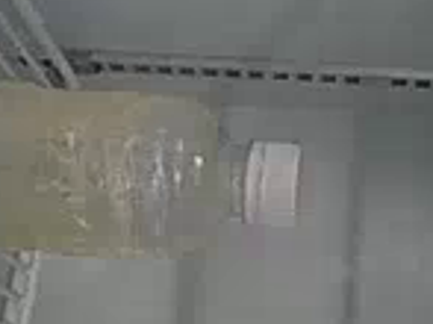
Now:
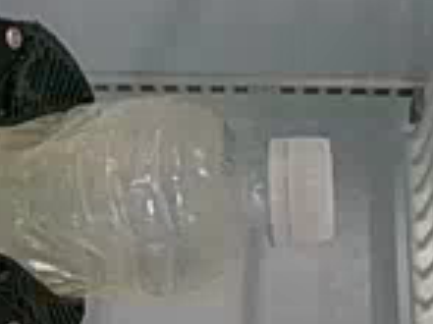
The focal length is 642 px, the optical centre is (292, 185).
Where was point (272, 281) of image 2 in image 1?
[372, 277]
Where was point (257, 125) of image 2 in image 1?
[360, 115]
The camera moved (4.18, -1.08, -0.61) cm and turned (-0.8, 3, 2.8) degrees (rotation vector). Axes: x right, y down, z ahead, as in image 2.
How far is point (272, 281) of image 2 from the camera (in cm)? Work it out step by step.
Same point in image 1: (372, 277)
Lens distortion: small
Corrected for the turn = (372, 277) rotated by (0.8, -3, -2.8) degrees = (342, 264)
Shift in x = 342 - 272 = 70 px
Pixels from centre = 342 - 292 = 50 px
Depth = (focal length * move right - pixels from centre * move ahead) / shift = (642 * 4.18 - 50 * (-0.61)) / 70 = (2683.56 - (-30.5)) / 70 = 2714.06 / 70 = 38.8 cm
